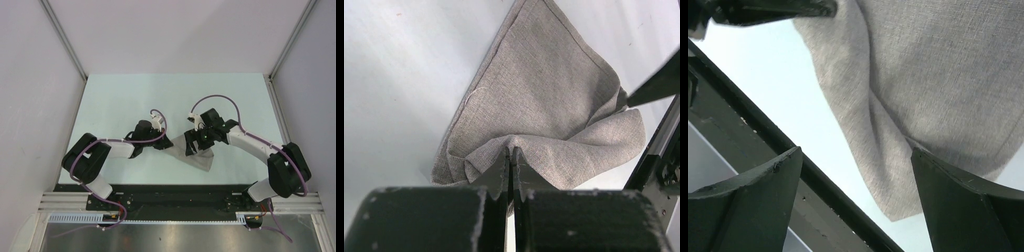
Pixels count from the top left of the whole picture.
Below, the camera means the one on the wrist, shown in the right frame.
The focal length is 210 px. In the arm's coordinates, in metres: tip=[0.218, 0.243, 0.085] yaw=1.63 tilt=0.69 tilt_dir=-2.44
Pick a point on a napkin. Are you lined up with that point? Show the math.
Napkin: pixel (940, 78)
Spot straight below the gripper: (886, 120)
Error right in the image ~ 0.046 m
Error up in the image ~ 0.042 m
Image right, in the arm's axes = (cos(yaw), sin(yaw)) = (cos(1.63), sin(1.63)) = (-0.059, 0.998)
Image up, in the arm's axes = (-sin(yaw), cos(yaw)) = (-0.998, -0.059)
Move = error right * image right + error up * image up = 0.046 * (-0.059, 0.998) + 0.042 * (-0.998, -0.059) = (-0.045, 0.043) m
Target = tip + move = (0.218, 0.243) + (-0.045, 0.043) = (0.173, 0.286) m
Length of the move = sqrt((-0.045)**2 + 0.043**2) = 0.062 m
Lined up (within 0.02 m)? 0.062 >= 0.02, so no
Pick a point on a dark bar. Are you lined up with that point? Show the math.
Dark bar: pixel (766, 136)
Spot straight below the gripper: (886, 120)
Error right in the image ~ -0.192 m
Error up in the image ~ -0.058 m
Image right, in the arm's axes = (cos(yaw), sin(yaw)) = (cos(1.63), sin(1.63)) = (-0.059, 0.998)
Image up, in the arm's axes = (-sin(yaw), cos(yaw)) = (-0.998, -0.059)
Move = error right * image right + error up * image up = -0.192 * (-0.059, 0.998) + (-0.058) * (-0.998, -0.059) = (0.069, -0.188) m
Target = tip + move = (0.218, 0.243) + (0.069, -0.188) = (0.287, 0.055) m
Length of the move = sqrt(0.069**2 + (-0.188)**2) = 0.200 m
Lined up (within 0.02 m)? 0.200 >= 0.02, so no
